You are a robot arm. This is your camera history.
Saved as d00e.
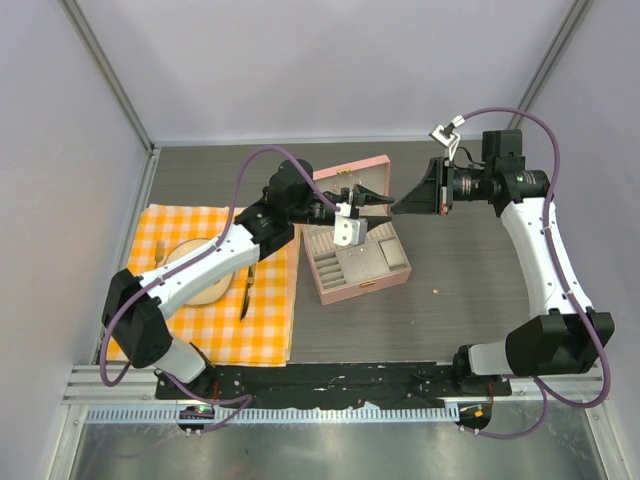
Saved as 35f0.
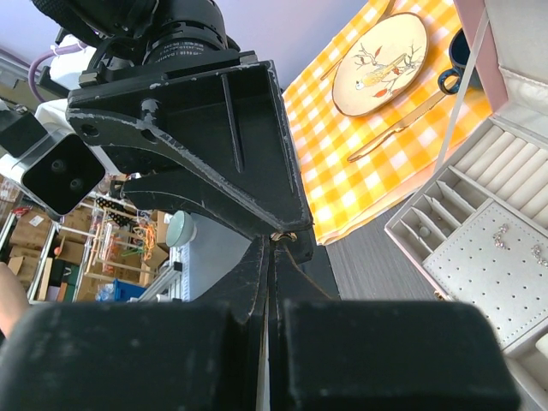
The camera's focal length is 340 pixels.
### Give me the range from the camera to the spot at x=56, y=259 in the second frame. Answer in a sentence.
The spot at x=56, y=259 in the second frame has a depth from the camera of 322.9 cm.

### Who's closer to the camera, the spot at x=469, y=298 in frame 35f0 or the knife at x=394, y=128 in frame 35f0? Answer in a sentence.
In the comparison between the spot at x=469, y=298 in frame 35f0 and the knife at x=394, y=128 in frame 35f0, the closer to the camera is the spot at x=469, y=298 in frame 35f0.

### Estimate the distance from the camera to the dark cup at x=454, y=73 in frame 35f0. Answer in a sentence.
The dark cup at x=454, y=73 in frame 35f0 lies at roughly 43.3 cm from the camera.

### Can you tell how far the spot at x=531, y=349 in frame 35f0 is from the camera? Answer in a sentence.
The spot at x=531, y=349 in frame 35f0 has a depth from the camera of 27.8 cm.

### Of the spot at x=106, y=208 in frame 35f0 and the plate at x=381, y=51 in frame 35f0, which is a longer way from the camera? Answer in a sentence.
Comparing the spot at x=106, y=208 in frame 35f0 with the plate at x=381, y=51 in frame 35f0, the object at greater depth is the spot at x=106, y=208 in frame 35f0.

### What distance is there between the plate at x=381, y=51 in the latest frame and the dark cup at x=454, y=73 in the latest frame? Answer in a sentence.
Between the plate at x=381, y=51 in the latest frame and the dark cup at x=454, y=73 in the latest frame, the distance is 21.9 cm.

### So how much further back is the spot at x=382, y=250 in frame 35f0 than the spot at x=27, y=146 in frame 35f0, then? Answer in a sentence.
The spot at x=382, y=250 in frame 35f0 sits deeper in the scene than the spot at x=27, y=146 in frame 35f0, by 31.1 cm.

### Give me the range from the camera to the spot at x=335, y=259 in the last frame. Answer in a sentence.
Along the camera's viewing axis, the spot at x=335, y=259 in the last frame is 55.5 cm out.

